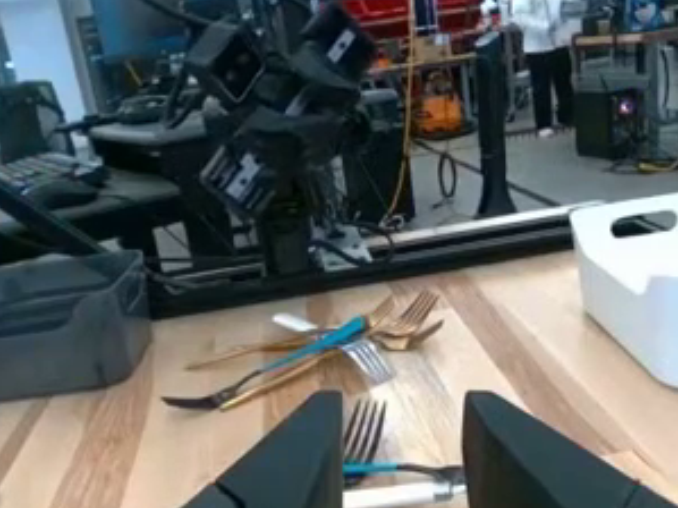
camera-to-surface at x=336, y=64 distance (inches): 23.7
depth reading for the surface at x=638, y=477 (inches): 14.2
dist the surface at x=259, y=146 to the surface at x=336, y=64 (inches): 3.7
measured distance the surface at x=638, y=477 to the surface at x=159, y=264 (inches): 20.7
